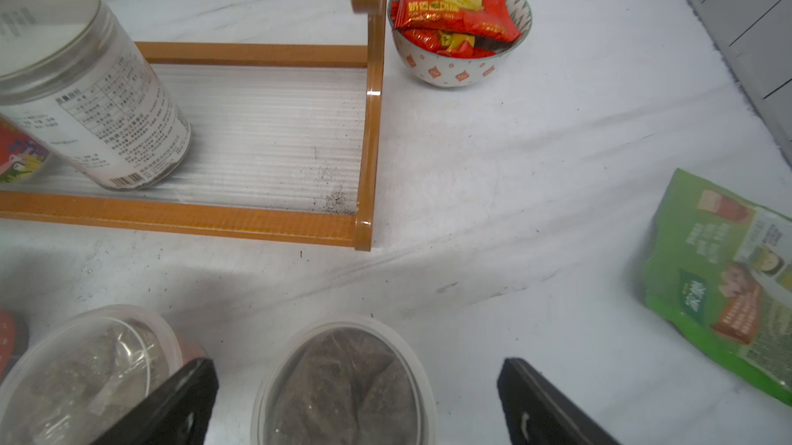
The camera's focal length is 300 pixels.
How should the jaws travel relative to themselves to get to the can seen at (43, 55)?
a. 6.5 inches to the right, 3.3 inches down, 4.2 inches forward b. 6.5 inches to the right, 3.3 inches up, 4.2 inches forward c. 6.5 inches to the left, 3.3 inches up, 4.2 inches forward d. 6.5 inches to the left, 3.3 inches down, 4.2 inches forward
c. 6.5 inches to the left, 3.3 inches up, 4.2 inches forward

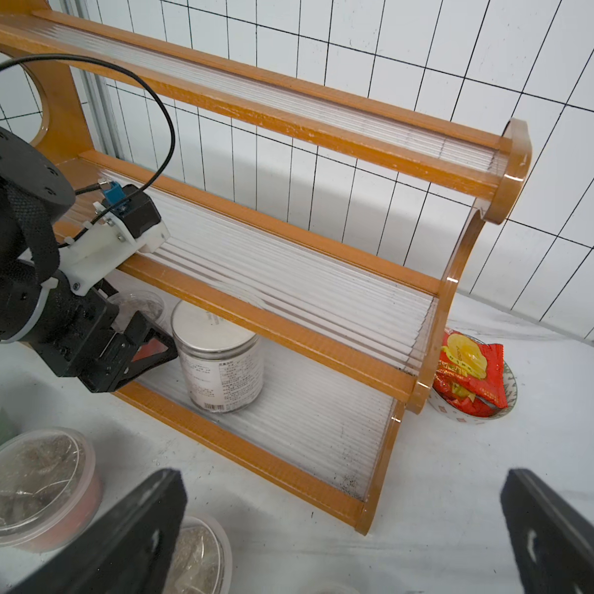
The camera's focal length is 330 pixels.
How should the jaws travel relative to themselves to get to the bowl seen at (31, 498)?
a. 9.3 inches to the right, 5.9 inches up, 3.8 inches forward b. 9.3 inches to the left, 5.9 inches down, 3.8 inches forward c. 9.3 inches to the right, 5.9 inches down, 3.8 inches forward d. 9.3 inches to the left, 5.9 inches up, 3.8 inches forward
b. 9.3 inches to the left, 5.9 inches down, 3.8 inches forward

